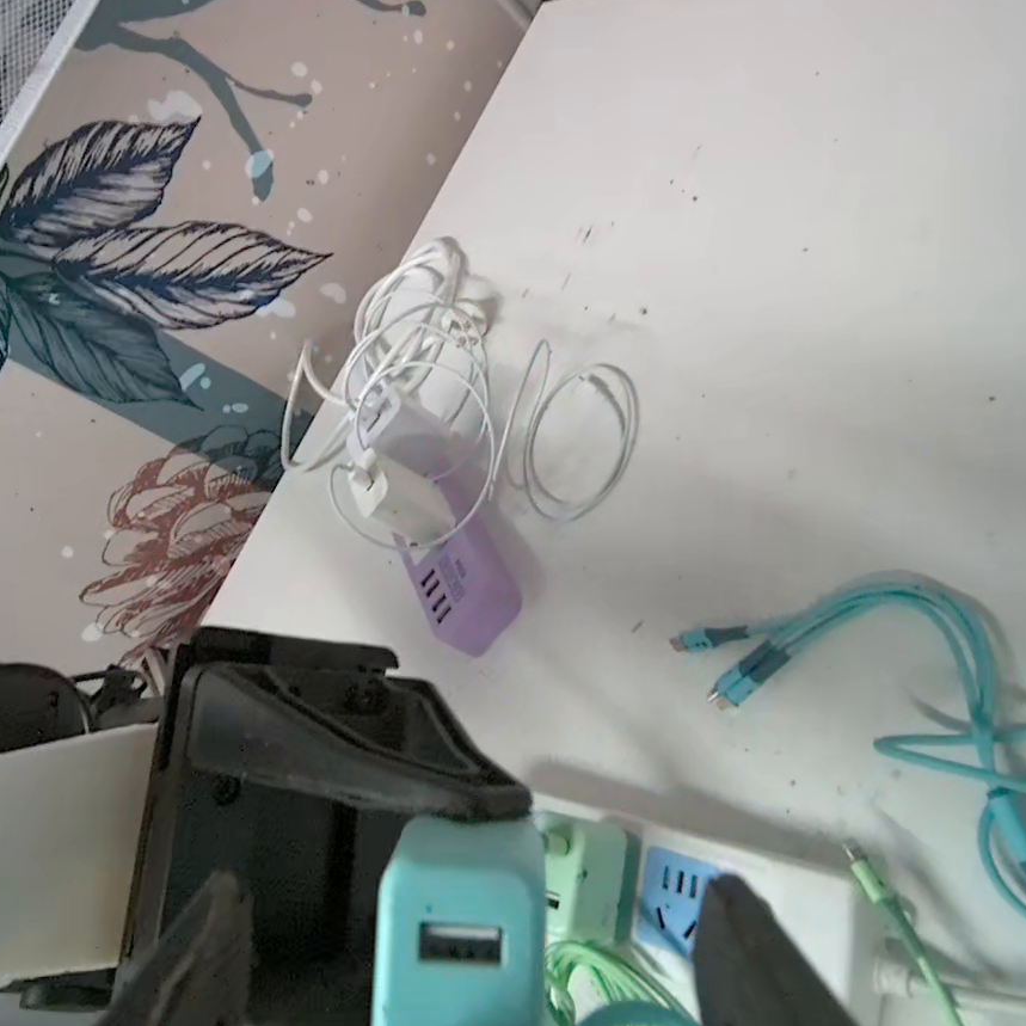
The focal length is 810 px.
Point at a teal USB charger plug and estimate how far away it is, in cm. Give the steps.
Location: (458, 931)
Endpoints: (374, 999), (542, 999)
Apparent span = 542 − 374 = 168 px
Actual span ≈ 2.5 cm
Depth = focal length × actual span ÷ apparent span = 810 × 2.5 ÷ 168 = 12.1 cm
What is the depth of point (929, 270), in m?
0.39
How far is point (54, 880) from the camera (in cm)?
17.5
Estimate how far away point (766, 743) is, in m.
0.35
